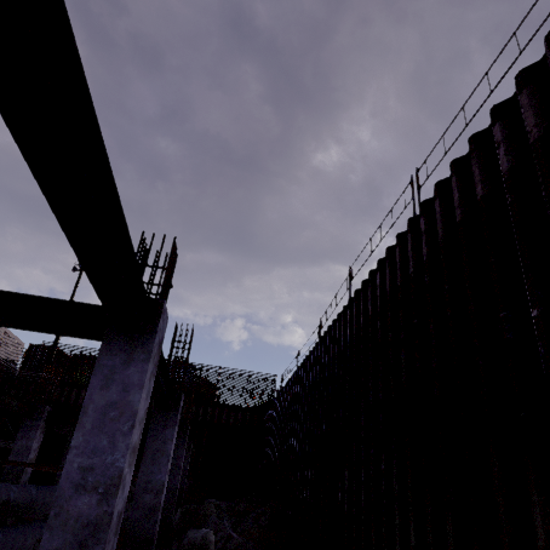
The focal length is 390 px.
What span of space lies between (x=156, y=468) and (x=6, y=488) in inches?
116

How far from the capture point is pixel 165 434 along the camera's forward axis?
8530mm

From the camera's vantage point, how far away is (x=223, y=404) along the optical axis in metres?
24.4

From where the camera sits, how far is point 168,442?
845 centimetres

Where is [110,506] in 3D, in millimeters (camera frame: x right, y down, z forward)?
(-1673, 2366, 3621)

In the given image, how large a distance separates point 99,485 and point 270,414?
1925 centimetres

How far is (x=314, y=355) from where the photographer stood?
1408 cm

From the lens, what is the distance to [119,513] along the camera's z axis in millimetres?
3861

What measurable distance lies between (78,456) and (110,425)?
1.39 feet

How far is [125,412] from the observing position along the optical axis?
13.5ft

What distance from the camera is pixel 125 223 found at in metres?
3.34

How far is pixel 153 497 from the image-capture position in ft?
25.7

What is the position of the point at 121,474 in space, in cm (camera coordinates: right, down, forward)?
(-162, 211, 379)

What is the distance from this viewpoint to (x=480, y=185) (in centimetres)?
579

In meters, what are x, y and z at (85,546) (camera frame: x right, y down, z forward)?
(-1.85, 2.65, 3.42)
